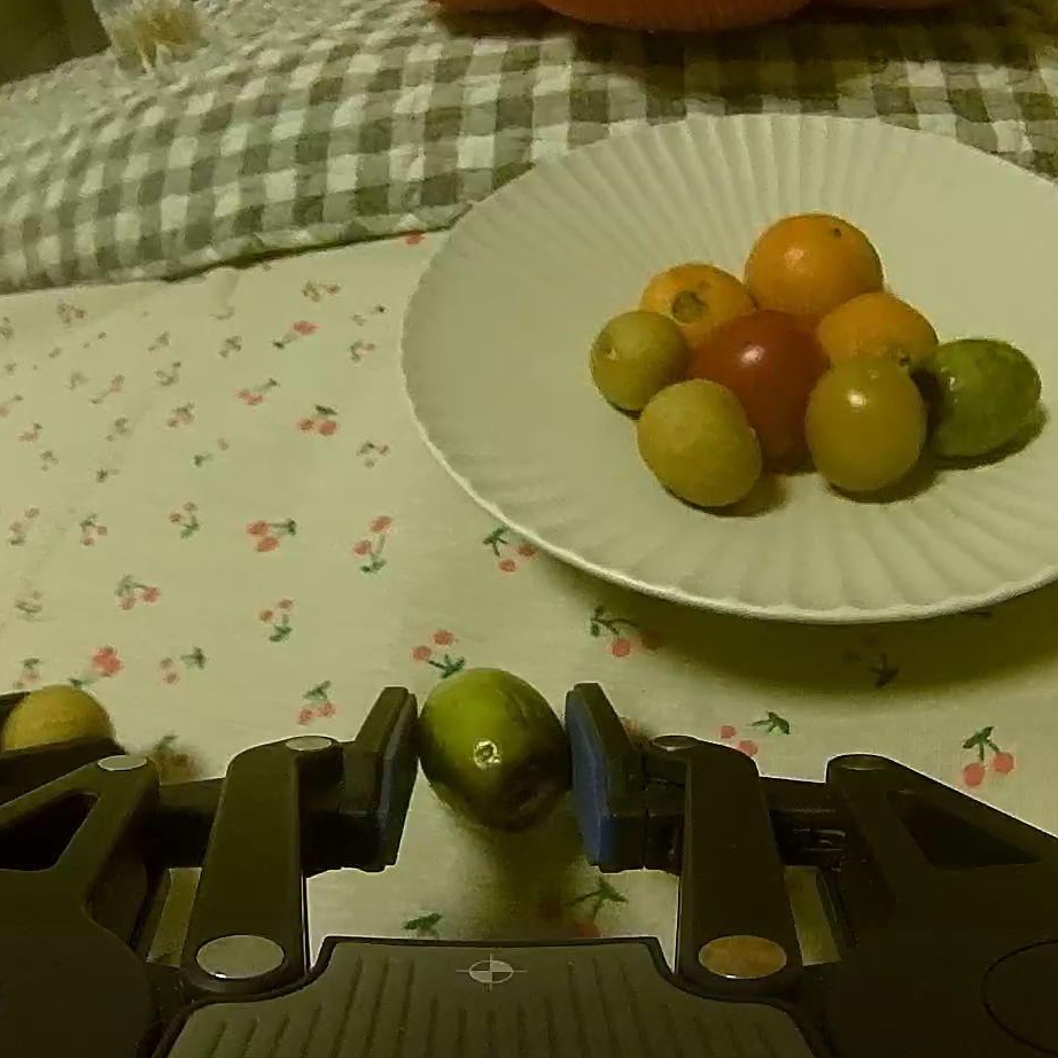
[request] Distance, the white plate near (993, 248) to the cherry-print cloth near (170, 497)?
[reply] It's about 10.8 in.
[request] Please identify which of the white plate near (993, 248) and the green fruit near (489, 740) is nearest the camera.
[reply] The green fruit, by the look of it.
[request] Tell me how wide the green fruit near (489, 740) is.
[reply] Looks like 1.0 in.
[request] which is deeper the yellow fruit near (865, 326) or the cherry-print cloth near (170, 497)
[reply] The cherry-print cloth is the more distant one.
